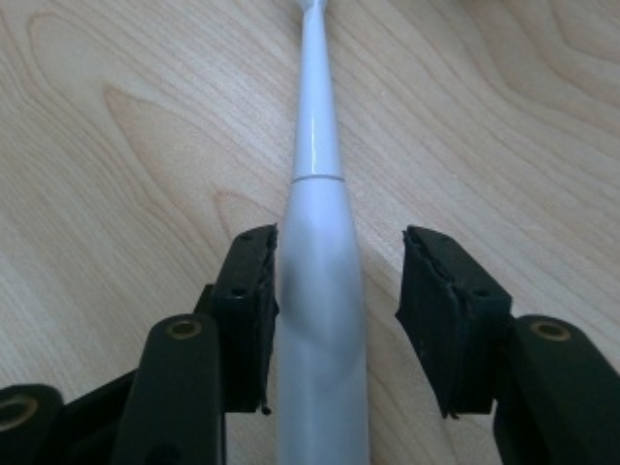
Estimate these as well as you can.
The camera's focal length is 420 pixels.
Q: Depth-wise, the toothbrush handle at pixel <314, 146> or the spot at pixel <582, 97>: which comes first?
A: the toothbrush handle at pixel <314, 146>
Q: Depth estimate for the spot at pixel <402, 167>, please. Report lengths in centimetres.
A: 13.8 centimetres
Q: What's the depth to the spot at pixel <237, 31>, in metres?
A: 0.148 metres
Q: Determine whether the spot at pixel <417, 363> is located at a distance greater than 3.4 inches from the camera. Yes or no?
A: yes
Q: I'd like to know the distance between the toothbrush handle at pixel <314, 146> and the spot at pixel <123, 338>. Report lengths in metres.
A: 0.086 metres
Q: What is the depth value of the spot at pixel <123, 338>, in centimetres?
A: 13.3 centimetres
